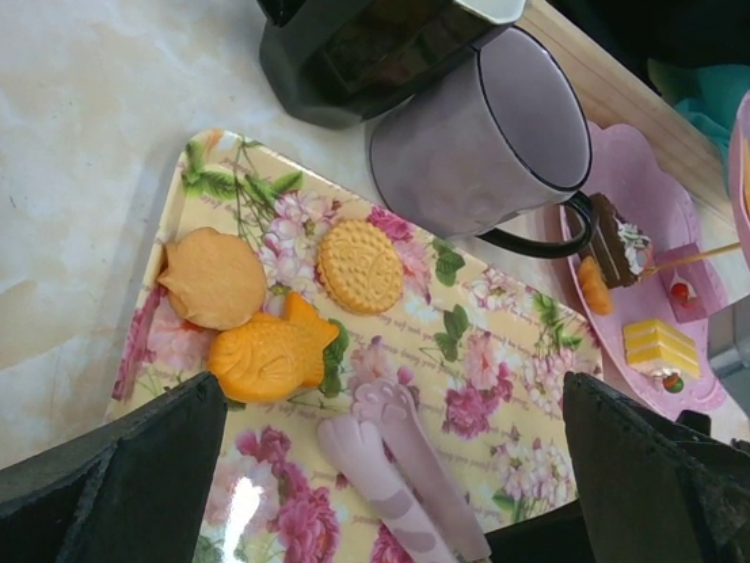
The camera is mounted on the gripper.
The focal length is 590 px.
To approach the yellow cake near <659, 349> from its side facing away from the gripper, should you come in from the left or right, in the camera's view?
Answer: right
Scanning this photo from bottom to top, which do you reach first, the yellow biscuit near <360, 265> or the scalloped orange snack near <265, 358>?
Answer: the scalloped orange snack
Looking at a see-through print of this image from the printed side, is the yellow cake near <659, 349> to the left or right of the scalloped orange snack near <265, 358>?
Answer: right
If the arm must approach the yellow biscuit near <360, 265> from the side without crossing over the chocolate slice near <620, 243> in the image, should it come from the right or left?
Answer: left
Looking from the camera, where would a wedge on the chocolate slice near <620, 243> stop it from drifting sideways into the scalloped orange snack near <265, 358>, left or right?
Answer: left
